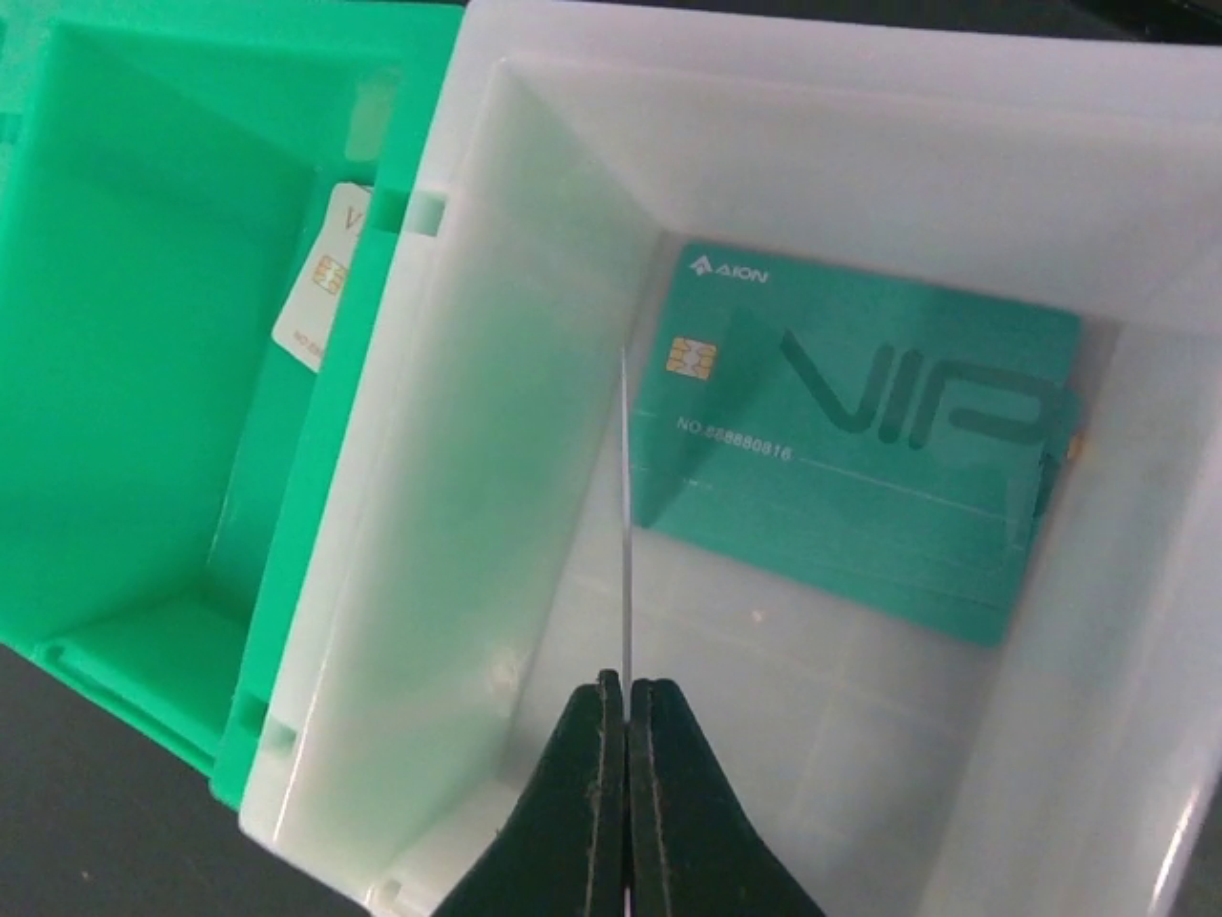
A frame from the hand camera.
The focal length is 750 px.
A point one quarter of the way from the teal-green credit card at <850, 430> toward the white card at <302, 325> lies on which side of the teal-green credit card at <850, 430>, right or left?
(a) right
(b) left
b
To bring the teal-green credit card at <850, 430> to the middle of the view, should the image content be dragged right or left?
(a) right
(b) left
b
